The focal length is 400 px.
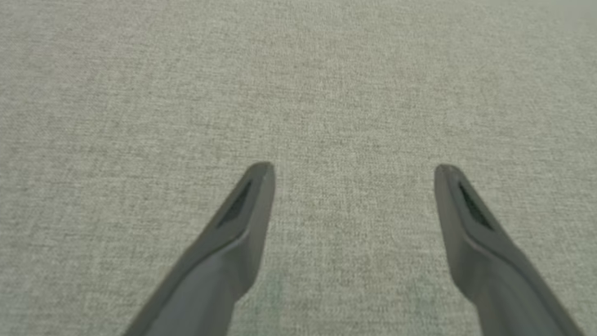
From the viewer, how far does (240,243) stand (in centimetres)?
8.2

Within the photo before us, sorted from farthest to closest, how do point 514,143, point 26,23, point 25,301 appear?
point 26,23, point 514,143, point 25,301

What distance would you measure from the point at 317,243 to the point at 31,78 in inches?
5.90

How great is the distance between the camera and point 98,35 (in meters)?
0.212

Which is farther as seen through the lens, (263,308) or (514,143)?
(514,143)

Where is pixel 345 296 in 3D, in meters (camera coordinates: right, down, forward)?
(0.016, 0.043, 0.132)

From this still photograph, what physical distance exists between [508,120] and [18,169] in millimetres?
214

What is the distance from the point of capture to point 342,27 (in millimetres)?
237

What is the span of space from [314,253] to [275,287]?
0.69 inches

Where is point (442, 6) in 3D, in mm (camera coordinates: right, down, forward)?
(104, -117, 274)

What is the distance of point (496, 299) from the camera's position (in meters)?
0.069

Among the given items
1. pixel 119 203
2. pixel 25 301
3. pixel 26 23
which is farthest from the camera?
pixel 26 23

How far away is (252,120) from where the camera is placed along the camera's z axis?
17.9 centimetres

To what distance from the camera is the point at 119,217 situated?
14.5 cm

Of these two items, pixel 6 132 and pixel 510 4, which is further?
pixel 510 4

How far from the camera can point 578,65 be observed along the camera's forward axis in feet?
0.767

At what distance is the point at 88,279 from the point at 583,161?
211 mm

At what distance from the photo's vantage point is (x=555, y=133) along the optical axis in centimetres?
18.7

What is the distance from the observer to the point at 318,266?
0.452 feet

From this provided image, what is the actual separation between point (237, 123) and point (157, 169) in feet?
0.126

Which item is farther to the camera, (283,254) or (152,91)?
(152,91)

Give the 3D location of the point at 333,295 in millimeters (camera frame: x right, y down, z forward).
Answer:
(12, 42, 132)

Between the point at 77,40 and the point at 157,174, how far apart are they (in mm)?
101
